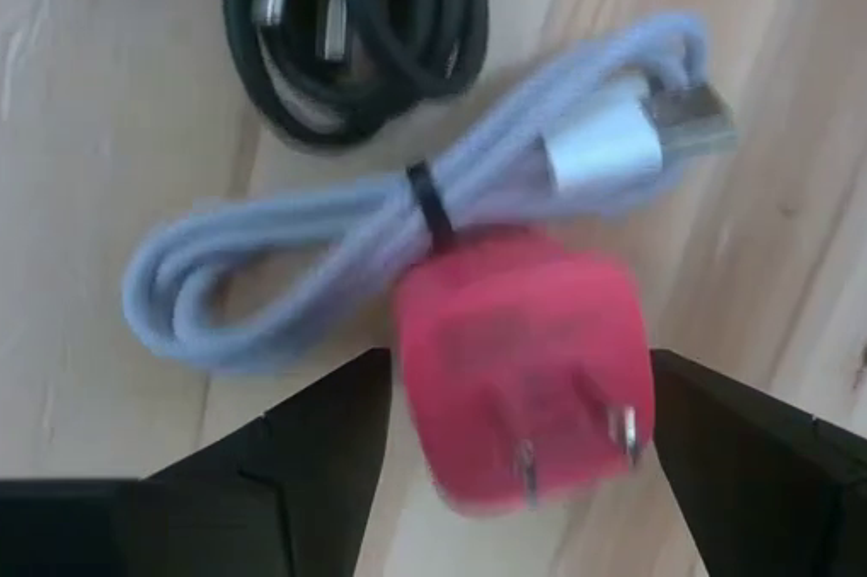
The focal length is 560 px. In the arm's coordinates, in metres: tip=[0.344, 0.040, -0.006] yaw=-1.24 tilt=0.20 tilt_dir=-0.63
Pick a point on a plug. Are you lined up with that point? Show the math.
Plug: pixel (520, 365)
Going straight down, the gripper lands at: (519, 368)
Gap right in the image: about -0.009 m
Gap up in the image: about 0.015 m
Image right, in the arm's axes = (cos(yaw), sin(yaw)) = (cos(-1.24), sin(-1.24)) = (0.325, -0.946)
Image up, in the arm's axes = (-sin(yaw), cos(yaw)) = (0.946, 0.325)
Move = gap right * image right + gap up * image up = -0.009 * (0.325, -0.946) + 0.015 * (0.946, 0.325) = (0.011, 0.013) m
Target = tip + move = (0.344, 0.040) + (0.011, 0.013) = (0.355, 0.053) m
Distance to move = sqrt(0.011^2 + 0.013^2) = 0.017 m
Lined up (within 0.02 m)? 0.017 < 0.02, so yes
